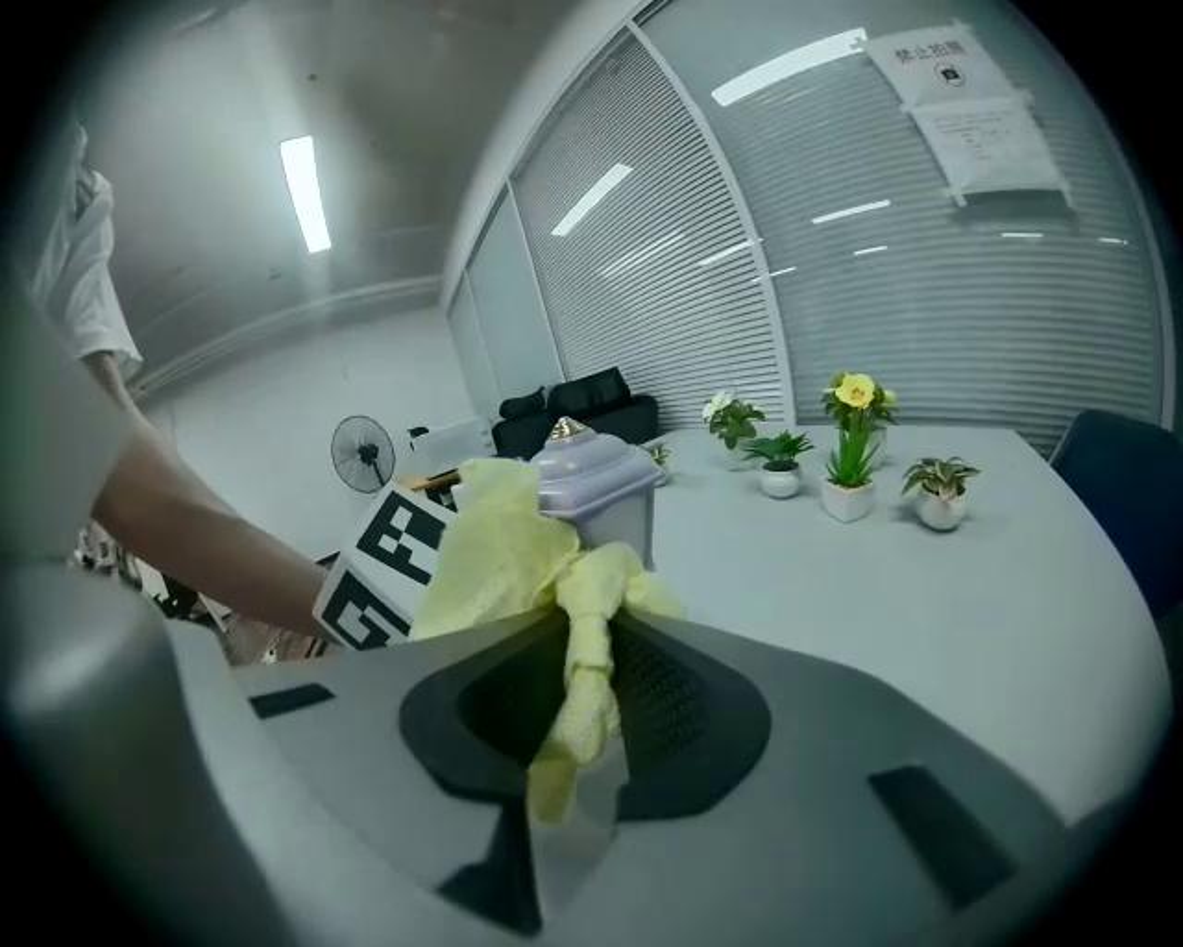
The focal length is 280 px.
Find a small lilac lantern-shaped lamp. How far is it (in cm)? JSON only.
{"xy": [597, 481], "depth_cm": 11.0}
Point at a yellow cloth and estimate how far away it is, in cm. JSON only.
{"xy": [507, 561], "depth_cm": 10.4}
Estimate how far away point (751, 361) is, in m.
0.751
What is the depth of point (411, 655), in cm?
5.7
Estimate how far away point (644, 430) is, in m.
1.024
